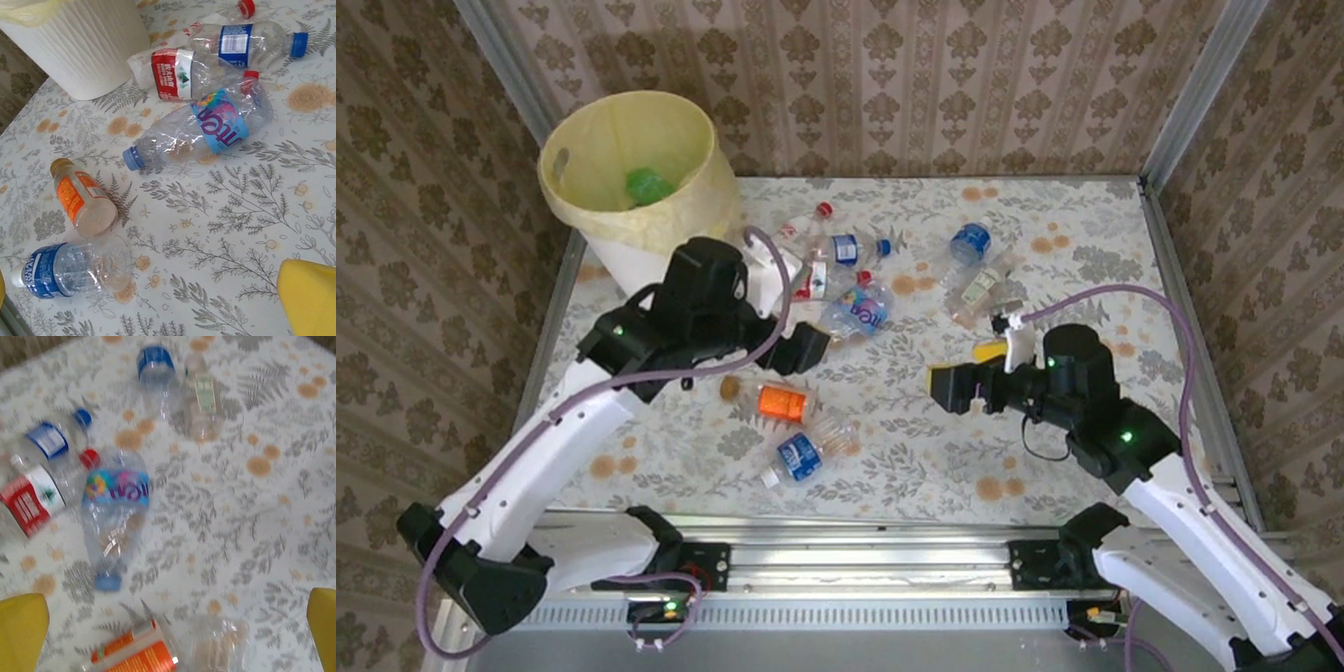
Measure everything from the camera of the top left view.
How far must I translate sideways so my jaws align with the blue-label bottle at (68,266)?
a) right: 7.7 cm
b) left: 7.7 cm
b
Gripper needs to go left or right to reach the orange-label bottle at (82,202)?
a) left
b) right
a
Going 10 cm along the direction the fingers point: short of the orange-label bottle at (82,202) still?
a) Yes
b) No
a
